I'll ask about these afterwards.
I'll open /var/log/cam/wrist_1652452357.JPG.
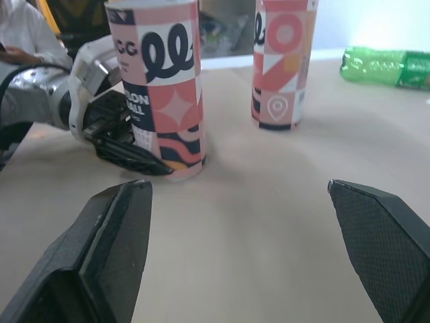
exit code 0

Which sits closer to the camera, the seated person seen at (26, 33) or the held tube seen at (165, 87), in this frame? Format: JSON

{"value": "held tube"}

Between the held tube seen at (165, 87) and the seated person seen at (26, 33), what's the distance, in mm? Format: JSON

{"value_mm": 1487}

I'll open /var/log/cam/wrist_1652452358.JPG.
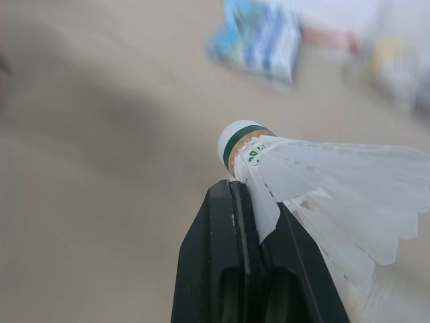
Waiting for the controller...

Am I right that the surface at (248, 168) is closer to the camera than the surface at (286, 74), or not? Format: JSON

{"value": true}

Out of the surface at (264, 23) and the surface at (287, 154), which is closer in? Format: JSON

{"value": "surface at (287, 154)"}

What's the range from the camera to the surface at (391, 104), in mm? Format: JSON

{"value_mm": 397}

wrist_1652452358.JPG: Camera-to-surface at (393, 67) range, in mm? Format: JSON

{"value_mm": 395}

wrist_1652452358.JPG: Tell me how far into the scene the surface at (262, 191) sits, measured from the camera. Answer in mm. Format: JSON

{"value_mm": 77}

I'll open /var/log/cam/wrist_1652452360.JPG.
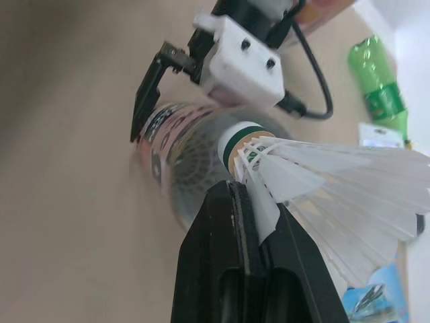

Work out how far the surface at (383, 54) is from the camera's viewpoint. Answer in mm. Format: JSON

{"value_mm": 501}

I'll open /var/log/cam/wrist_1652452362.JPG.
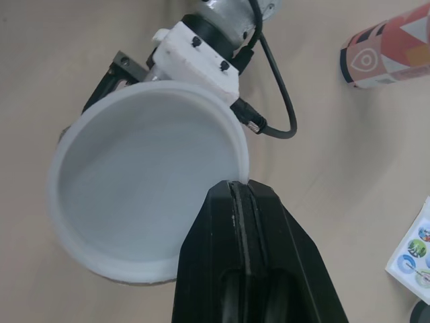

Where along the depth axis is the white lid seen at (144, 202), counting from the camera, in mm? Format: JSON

{"value_mm": 109}

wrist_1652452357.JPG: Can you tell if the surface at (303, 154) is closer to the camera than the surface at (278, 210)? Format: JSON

{"value": false}

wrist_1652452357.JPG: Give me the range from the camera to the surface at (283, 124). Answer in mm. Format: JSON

{"value_mm": 332}

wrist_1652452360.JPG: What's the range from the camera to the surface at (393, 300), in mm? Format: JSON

{"value_mm": 434}

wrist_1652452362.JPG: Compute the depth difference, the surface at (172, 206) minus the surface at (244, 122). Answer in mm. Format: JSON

{"value_mm": -69}

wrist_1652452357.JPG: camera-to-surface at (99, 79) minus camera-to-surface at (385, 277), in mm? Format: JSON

{"value_mm": 151}

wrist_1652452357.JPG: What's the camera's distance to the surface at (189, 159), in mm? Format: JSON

{"value_mm": 254}

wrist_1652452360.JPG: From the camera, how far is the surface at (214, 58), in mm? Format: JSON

{"value_mm": 129}

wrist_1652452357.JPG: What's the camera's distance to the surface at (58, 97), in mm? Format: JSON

{"value_mm": 266}

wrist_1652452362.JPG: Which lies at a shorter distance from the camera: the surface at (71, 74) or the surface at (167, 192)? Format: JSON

{"value": "surface at (167, 192)"}

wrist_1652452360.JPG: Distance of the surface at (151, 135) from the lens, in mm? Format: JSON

{"value_mm": 188}

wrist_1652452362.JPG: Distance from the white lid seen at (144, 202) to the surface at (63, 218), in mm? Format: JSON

{"value_mm": 30}

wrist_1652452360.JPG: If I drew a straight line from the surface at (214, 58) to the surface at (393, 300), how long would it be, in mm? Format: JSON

{"value_mm": 511}

